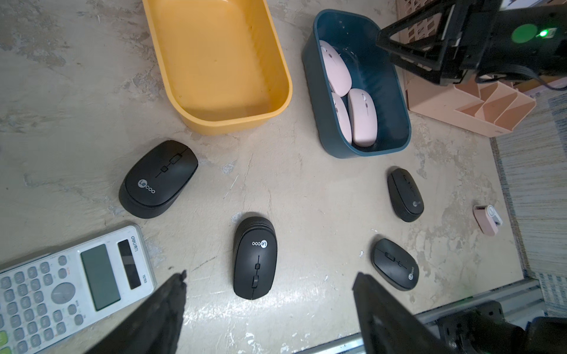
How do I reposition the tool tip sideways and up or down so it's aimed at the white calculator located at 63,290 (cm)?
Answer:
left: 21.0, then down: 9.9
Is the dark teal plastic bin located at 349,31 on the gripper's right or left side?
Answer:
right
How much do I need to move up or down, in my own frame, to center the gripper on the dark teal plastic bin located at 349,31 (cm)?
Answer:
up: 14.1
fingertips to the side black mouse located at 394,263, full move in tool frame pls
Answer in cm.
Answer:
right: 20.1, then down: 19.2, then forward: 17.1
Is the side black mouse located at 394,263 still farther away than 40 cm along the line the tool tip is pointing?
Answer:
No
